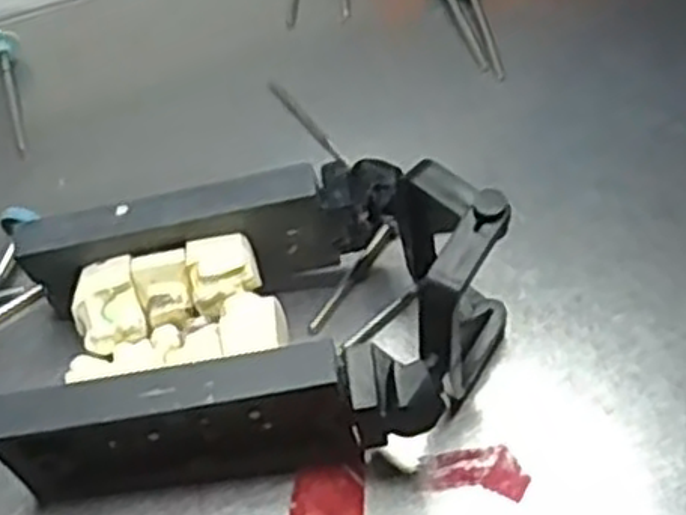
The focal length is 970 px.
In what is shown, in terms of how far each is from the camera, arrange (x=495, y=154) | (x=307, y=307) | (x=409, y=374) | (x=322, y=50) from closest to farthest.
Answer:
(x=409, y=374) < (x=307, y=307) < (x=495, y=154) < (x=322, y=50)

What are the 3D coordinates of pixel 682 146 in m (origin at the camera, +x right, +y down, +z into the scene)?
(0.085, -0.028, 0.241)

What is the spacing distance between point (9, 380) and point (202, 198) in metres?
0.061

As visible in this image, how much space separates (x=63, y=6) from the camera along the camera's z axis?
0.978ft

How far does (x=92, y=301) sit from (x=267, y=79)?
0.312ft

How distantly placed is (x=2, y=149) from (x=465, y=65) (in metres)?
0.126

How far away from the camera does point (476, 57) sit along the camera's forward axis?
264 mm

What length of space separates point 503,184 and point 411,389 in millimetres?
78

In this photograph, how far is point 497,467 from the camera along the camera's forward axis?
0.187 m

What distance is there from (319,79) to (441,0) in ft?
0.152

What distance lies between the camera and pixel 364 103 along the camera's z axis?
0.836 ft

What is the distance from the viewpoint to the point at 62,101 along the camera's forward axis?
0.881 ft

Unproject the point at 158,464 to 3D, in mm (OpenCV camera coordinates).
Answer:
(-34, 38, 182)

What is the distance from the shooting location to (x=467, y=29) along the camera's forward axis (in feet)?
0.890

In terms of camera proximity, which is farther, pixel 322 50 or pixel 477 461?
pixel 322 50

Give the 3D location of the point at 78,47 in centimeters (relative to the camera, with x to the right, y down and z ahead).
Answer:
(-7.8, -6.2, 28.4)

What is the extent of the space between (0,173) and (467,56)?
0.128 metres

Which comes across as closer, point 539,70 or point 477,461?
point 477,461

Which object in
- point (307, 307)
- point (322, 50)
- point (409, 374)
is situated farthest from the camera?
point (322, 50)

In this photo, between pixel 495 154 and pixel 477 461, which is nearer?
pixel 477 461

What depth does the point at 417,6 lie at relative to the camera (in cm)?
28.1

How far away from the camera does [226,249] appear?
196mm

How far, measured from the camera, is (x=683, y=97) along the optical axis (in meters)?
0.250
